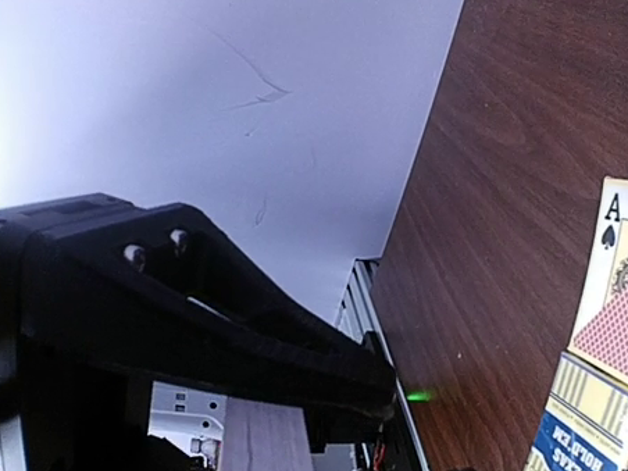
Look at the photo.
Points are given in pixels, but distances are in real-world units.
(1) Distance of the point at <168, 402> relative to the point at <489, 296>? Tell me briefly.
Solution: About 27.9 cm apart.
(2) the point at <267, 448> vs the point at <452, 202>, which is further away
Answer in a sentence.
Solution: I think the point at <452, 202>.
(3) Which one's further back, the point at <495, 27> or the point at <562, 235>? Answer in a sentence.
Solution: The point at <495, 27> is further.
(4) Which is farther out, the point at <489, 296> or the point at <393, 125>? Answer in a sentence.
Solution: The more distant is the point at <393, 125>.
